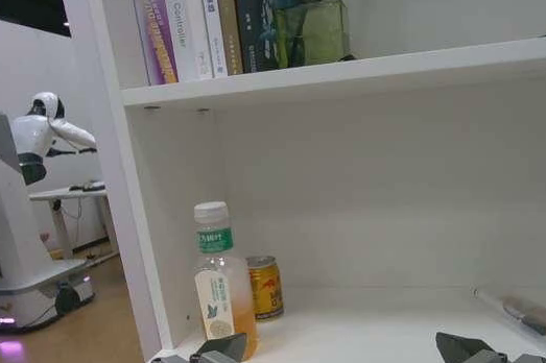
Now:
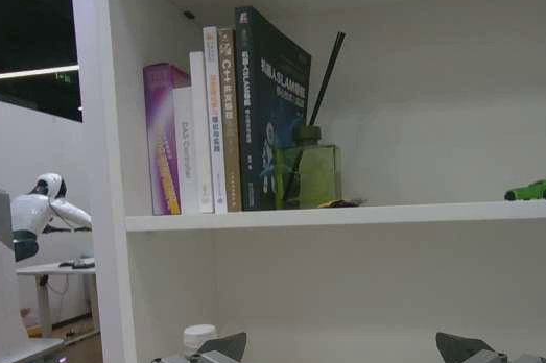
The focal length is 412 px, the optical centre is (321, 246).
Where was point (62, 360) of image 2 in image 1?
[86, 279]
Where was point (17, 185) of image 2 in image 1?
[14, 107]
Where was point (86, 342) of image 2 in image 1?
[107, 263]
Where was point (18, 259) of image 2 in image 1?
[28, 182]
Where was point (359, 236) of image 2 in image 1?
[370, 113]
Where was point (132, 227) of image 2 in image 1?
[129, 101]
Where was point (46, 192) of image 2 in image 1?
[44, 112]
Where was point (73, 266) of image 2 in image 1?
[83, 189]
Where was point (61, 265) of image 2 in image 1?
[71, 189]
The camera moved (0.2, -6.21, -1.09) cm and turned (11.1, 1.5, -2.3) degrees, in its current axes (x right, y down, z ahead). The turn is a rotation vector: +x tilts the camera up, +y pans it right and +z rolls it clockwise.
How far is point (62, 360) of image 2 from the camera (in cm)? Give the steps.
In image 1: (86, 279)
Lens distortion: small
With the camera's turn undone = (86, 279) rotated by (-11.1, -1.5, 2.3) degrees = (60, 352)
Disparity in y = 352 − 360 = -8 px, too small to triangulate
Depth ≈ 268.5 cm
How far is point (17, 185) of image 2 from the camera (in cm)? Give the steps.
In image 1: (14, 107)
Lens distortion: small
With the camera's turn undone = (14, 107) rotated by (-11.1, -1.5, 2.3) degrees = (16, 178)
Disparity in y = 178 − 185 = -7 px, too small to triangulate
Depth ≈ 359.1 cm
